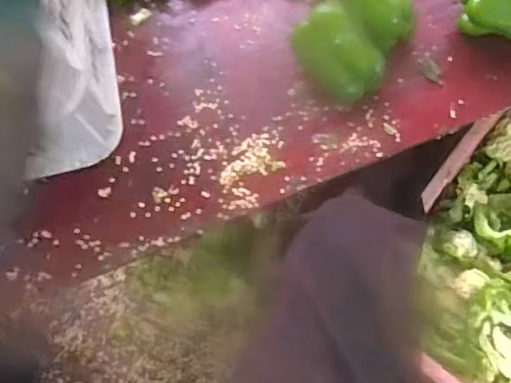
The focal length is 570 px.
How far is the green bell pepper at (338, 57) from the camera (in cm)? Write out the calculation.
Endpoints: (307, 13), (374, 93)
Real size ≈ 10.8 cm
Apparent size = sqrt((374 - 307)^2 + (93 - 13)^2) = 104 px
Depth = focal length * real size / apparent size = 570 * 10.8 / 104 = 59.2 cm
